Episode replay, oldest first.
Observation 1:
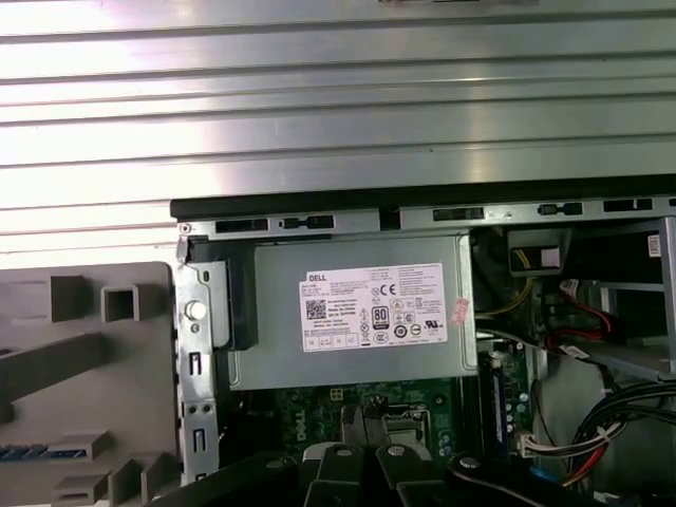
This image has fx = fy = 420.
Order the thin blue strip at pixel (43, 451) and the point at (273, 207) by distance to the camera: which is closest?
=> the point at (273, 207)
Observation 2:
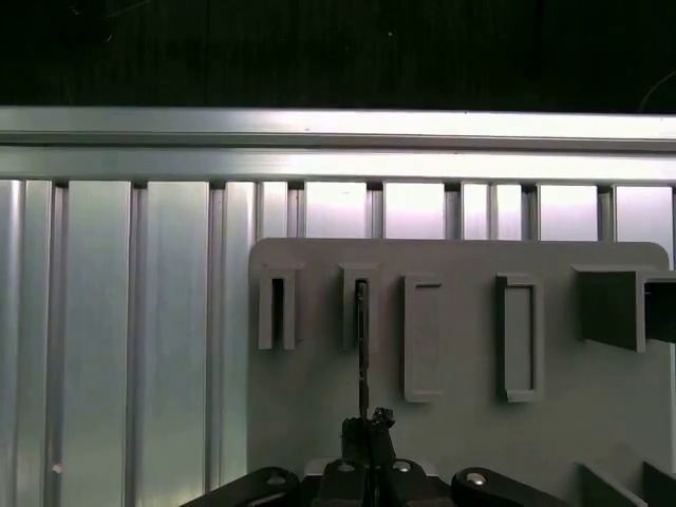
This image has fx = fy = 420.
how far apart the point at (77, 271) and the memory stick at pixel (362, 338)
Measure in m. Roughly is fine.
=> 0.15 m
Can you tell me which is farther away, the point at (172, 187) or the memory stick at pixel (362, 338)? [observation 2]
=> the point at (172, 187)
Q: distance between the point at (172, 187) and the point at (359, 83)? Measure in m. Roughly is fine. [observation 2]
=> 0.91 m
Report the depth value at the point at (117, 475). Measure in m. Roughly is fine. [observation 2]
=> 0.20 m
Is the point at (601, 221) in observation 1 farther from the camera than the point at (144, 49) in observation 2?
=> no
